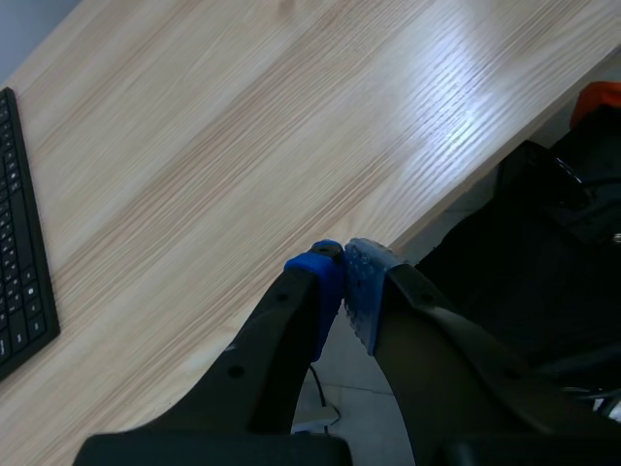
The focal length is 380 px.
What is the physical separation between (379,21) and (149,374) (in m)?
0.325

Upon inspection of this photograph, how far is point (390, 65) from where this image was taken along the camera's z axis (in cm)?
28.3

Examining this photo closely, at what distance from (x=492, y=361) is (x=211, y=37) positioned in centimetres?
41.9

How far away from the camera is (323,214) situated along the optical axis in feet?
0.872

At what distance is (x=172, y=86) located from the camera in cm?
38.9

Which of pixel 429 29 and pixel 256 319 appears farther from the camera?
pixel 429 29

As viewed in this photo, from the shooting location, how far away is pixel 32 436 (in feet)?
1.016

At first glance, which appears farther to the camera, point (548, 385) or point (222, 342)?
point (222, 342)

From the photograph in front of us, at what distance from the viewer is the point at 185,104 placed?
37.0cm

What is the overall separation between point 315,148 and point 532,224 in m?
0.278

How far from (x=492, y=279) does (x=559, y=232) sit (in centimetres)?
8.5

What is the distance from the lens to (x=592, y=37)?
0.749ft

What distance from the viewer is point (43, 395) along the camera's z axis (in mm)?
319

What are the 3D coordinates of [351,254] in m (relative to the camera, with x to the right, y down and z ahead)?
(0.012, 0.004, 0.117)

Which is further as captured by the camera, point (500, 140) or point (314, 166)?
point (314, 166)

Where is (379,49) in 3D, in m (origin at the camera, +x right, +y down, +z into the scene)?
(0.051, -0.147, 0.292)

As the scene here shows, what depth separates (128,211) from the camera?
352mm

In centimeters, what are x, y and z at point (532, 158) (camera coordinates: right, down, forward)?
(24.5, -9.2, 42.4)

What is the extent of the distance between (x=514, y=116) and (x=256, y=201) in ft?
0.604

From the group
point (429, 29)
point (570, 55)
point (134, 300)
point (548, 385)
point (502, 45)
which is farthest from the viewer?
point (134, 300)

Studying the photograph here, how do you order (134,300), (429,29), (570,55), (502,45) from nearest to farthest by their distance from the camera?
(570,55) → (502,45) → (429,29) → (134,300)

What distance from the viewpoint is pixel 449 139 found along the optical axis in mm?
245

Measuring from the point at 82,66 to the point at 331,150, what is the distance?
1.316ft
